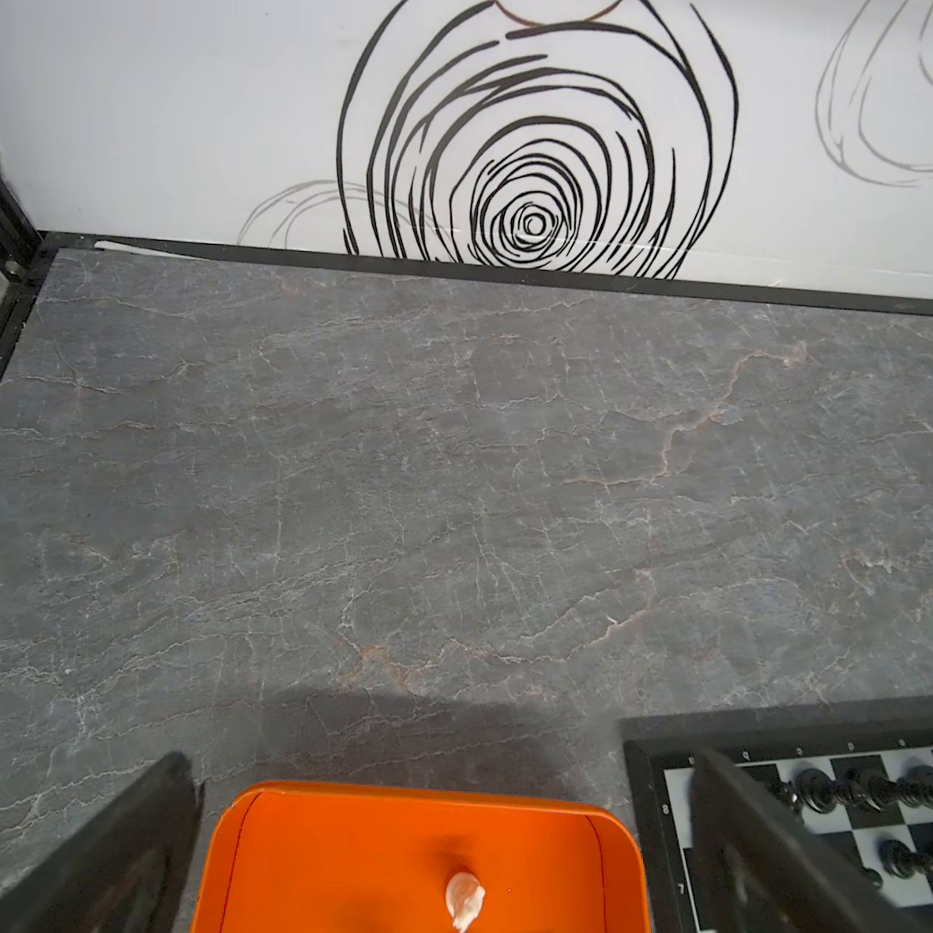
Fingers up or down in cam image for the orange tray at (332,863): Down
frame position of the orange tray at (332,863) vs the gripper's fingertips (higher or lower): Lower
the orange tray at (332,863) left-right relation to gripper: Left
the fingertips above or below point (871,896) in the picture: Above
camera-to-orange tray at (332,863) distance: 0.260 metres
